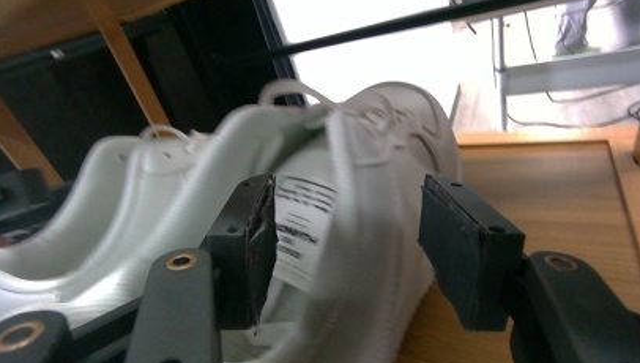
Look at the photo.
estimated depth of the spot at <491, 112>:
204 centimetres.
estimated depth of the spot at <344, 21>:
138 centimetres.
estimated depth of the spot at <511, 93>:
160 centimetres.
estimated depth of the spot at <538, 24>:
162 centimetres.
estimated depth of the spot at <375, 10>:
134 centimetres.
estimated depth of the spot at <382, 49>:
166 centimetres.
